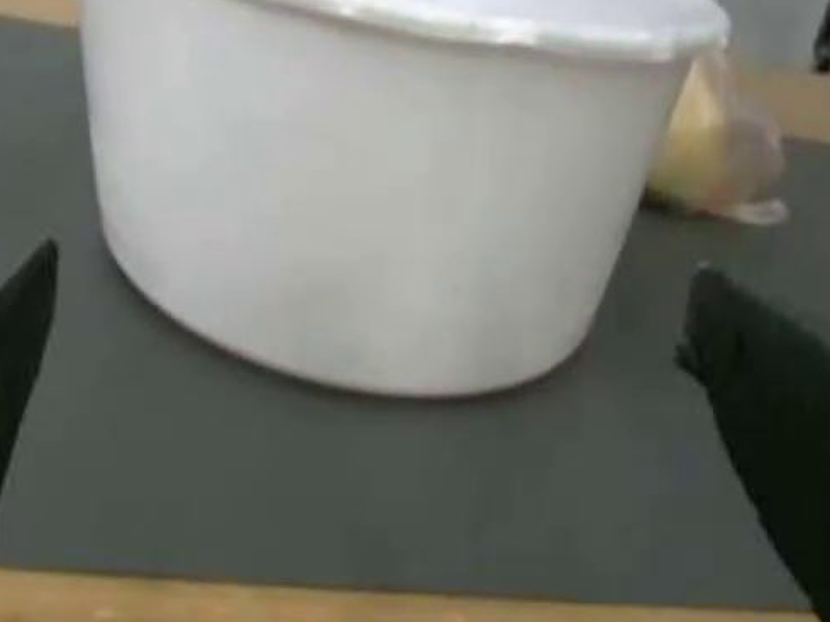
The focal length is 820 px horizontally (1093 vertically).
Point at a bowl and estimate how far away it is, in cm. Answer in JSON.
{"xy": [375, 141], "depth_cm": 20.4}
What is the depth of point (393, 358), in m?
0.24
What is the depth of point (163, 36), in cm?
21.5
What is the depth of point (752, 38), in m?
3.09
